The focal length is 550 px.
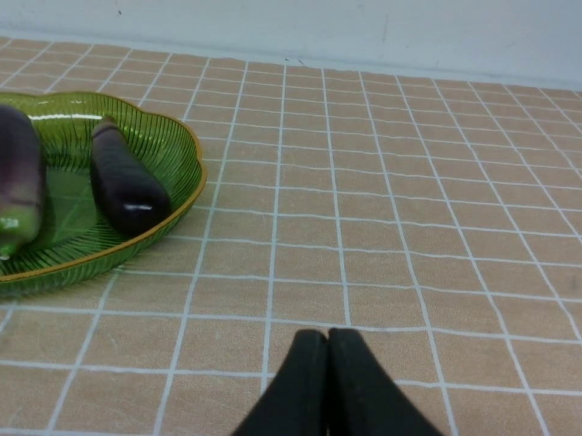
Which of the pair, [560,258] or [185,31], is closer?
[560,258]

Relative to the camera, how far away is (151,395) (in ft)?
0.85

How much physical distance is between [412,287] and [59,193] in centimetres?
24.9

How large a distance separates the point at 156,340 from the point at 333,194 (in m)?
0.20

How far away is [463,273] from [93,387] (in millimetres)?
238

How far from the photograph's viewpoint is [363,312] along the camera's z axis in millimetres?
326

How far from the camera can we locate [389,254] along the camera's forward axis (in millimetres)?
377

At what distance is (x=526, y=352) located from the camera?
0.31m

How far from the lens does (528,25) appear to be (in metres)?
0.68

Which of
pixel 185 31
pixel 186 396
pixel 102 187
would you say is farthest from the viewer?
pixel 185 31

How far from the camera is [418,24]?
2.257ft

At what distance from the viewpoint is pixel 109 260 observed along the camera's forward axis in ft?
0.99

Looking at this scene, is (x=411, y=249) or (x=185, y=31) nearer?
(x=411, y=249)

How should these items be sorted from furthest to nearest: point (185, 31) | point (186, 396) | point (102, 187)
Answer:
1. point (185, 31)
2. point (102, 187)
3. point (186, 396)

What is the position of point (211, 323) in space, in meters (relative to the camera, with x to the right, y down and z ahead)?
(-0.044, 0.058, 0.302)

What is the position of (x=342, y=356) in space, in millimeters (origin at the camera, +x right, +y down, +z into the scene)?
(9, 25, 100)

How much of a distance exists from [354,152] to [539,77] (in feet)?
1.21

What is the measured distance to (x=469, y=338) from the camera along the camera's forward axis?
31.6 cm

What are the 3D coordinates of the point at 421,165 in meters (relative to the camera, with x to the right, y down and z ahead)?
(0.118, -0.048, 0.496)

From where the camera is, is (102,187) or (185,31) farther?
(185,31)

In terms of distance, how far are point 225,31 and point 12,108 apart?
0.37 meters

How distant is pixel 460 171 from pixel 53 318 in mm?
353

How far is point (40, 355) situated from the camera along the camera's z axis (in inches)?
10.75
